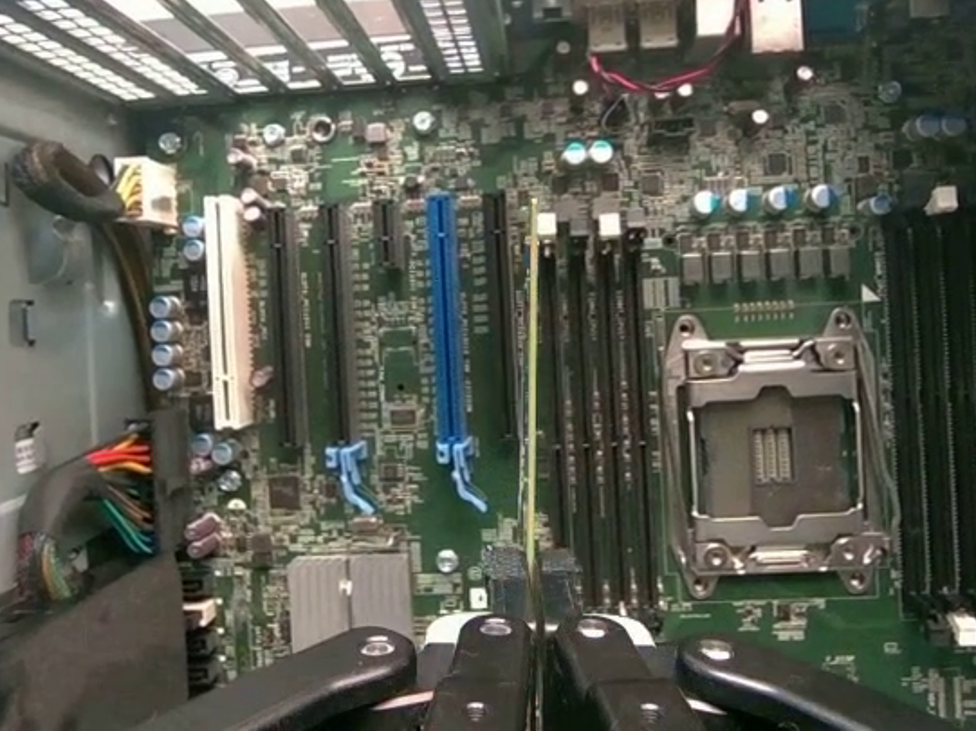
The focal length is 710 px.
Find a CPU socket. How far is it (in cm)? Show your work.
Location: (767, 443)
Edge pixels: (770, 340), (778, 573)
Size in pixels = sqrt((778 - 770)^2 + (573 - 340)^2) = 233 px
Physical size ≈ 8.4 cm
Depth = focal length * physical size / size in pixels = 710 * 8.4 / 233 = 25.6 cm
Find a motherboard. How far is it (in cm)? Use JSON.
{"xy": [778, 374], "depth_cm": 25.1}
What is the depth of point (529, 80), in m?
0.27
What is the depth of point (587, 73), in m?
0.26
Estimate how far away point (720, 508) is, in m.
0.26
